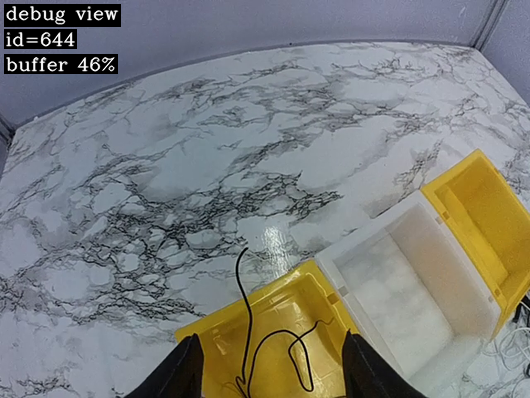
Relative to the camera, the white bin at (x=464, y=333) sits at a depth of 22 centimetres.
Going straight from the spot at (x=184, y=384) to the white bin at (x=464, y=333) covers 28 centimetres.
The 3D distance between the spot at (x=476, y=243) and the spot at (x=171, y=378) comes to 36 centimetres.
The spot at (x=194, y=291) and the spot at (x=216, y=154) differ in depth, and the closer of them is the spot at (x=194, y=291).
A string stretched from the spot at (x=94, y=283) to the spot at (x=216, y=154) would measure 22 centimetres.
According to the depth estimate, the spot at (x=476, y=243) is 28 centimetres from the camera.
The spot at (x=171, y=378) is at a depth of 6 centimetres.
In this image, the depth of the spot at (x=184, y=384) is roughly 7 centimetres.
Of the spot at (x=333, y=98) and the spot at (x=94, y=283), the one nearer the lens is the spot at (x=94, y=283).
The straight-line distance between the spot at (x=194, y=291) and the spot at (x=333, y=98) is 33 centimetres.
